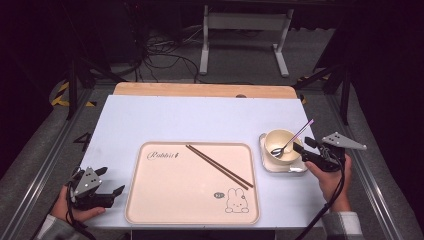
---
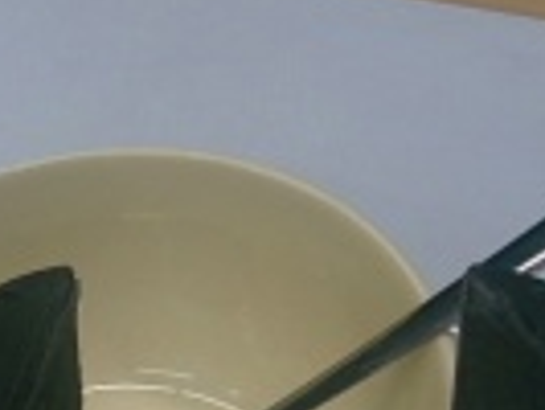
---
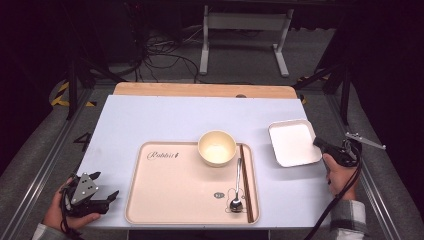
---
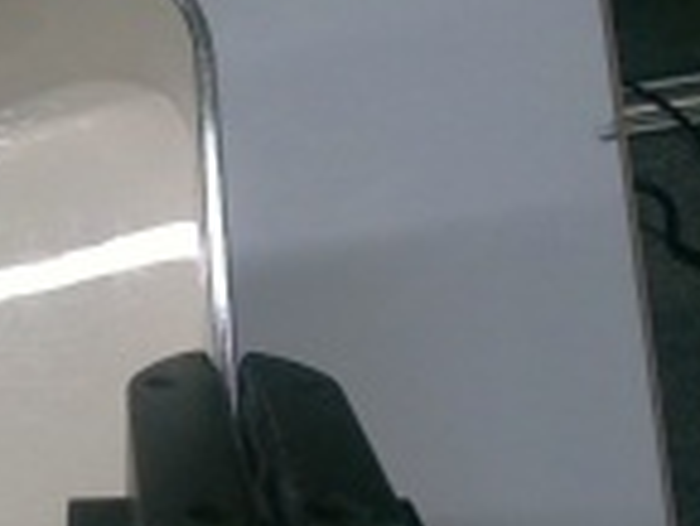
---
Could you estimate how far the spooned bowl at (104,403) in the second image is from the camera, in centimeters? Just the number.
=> 20.2
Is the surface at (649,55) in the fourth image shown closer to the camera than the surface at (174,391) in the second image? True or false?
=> false
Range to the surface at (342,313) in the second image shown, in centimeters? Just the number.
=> 17.6
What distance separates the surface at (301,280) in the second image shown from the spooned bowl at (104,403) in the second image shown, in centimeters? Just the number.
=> 5.7
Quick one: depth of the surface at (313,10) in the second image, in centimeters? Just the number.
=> 37.6
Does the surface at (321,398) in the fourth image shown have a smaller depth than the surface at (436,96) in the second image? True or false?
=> true
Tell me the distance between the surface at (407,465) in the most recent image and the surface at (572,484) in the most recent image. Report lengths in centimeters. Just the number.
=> 2.7
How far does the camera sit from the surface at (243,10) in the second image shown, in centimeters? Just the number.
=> 37.6
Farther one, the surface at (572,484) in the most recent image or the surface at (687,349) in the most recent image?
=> surface at (687,349) in the most recent image
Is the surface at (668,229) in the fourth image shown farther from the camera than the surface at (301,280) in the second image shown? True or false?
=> true
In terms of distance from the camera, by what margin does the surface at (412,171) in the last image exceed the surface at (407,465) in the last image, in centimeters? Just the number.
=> 5.7
